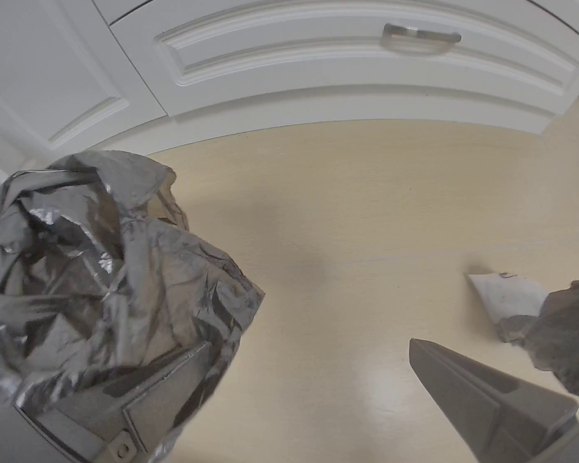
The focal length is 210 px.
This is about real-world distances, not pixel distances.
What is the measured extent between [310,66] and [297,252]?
0.261m

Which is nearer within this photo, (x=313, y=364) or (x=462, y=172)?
(x=313, y=364)

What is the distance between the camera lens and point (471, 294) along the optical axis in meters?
0.219

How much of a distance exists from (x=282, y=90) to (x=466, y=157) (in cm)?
33.0

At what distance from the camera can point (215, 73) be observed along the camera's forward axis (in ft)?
0.861

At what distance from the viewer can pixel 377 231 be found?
276 mm

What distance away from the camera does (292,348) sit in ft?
0.790

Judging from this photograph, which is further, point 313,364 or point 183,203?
point 183,203

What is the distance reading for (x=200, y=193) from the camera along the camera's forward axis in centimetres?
35.4

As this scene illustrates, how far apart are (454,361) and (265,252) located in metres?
0.256

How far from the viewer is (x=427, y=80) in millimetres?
250

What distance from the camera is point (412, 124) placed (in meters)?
0.335

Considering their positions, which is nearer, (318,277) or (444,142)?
(318,277)

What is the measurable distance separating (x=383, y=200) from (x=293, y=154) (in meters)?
0.164

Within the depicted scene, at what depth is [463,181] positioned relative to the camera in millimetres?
278

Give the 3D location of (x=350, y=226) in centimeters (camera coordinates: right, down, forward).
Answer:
(8.3, -0.6, 28.5)

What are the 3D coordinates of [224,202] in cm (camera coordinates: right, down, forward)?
(-10.4, -4.6, 33.9)

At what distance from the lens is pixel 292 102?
321 millimetres

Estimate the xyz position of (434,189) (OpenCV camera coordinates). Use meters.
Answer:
(0.220, -0.066, 0.283)

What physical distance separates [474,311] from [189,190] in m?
0.476

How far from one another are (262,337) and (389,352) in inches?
6.19
